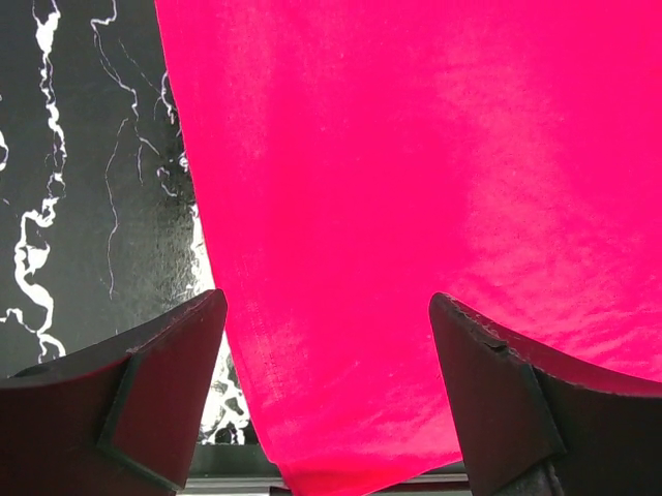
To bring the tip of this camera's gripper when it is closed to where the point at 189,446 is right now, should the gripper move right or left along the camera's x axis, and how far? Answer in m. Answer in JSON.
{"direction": "left", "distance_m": 0.040}

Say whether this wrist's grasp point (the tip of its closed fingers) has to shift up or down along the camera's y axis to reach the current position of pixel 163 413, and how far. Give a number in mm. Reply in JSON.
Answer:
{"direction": "down", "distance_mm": 20}

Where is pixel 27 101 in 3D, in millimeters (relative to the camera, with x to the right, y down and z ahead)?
(-213, -105, 278)

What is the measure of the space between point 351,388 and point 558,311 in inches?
7.19

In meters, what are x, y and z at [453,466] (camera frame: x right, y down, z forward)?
(0.104, 0.185, 0.344)

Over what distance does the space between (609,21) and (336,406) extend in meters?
0.374

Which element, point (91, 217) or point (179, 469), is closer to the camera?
point (179, 469)

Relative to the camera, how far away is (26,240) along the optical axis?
11.22 inches

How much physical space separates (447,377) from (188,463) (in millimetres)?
84

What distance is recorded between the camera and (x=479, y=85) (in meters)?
0.310

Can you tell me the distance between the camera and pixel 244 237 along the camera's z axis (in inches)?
11.85

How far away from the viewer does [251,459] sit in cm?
32.2

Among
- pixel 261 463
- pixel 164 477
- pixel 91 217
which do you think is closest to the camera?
pixel 164 477

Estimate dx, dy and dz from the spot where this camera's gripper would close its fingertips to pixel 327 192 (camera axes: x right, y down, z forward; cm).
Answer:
(-0.2, -6.4, 15.6)

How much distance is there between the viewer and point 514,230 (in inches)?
12.73

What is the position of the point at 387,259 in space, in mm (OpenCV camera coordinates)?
(43, 6, 314)

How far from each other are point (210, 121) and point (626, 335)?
1.241ft

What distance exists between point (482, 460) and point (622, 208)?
317 mm

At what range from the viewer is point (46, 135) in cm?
28.1

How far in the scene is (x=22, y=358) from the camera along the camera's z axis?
29.1cm

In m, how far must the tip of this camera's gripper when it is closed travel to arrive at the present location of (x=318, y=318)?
0.166

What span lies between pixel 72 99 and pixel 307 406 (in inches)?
11.18

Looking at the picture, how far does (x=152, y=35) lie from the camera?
283 mm

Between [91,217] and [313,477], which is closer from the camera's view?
[91,217]

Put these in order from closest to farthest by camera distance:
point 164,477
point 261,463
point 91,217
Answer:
point 164,477 → point 91,217 → point 261,463

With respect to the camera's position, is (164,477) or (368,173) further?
(368,173)

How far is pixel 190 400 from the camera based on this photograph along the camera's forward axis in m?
0.116
